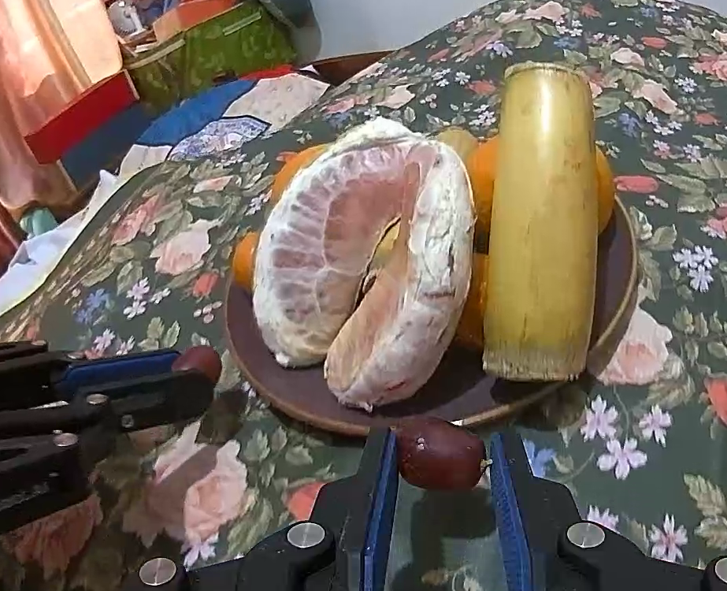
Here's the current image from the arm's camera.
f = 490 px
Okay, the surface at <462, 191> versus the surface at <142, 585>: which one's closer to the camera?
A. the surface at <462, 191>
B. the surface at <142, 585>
B.
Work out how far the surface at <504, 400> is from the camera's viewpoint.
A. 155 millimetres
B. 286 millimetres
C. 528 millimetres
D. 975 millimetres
A.
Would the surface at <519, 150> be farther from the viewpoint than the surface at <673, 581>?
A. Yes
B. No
A.
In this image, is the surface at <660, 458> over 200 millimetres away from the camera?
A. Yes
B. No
B.
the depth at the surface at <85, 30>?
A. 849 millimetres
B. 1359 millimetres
B.
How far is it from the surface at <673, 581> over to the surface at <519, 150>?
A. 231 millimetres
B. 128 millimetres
B.
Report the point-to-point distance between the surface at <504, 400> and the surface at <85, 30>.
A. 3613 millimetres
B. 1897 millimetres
B.
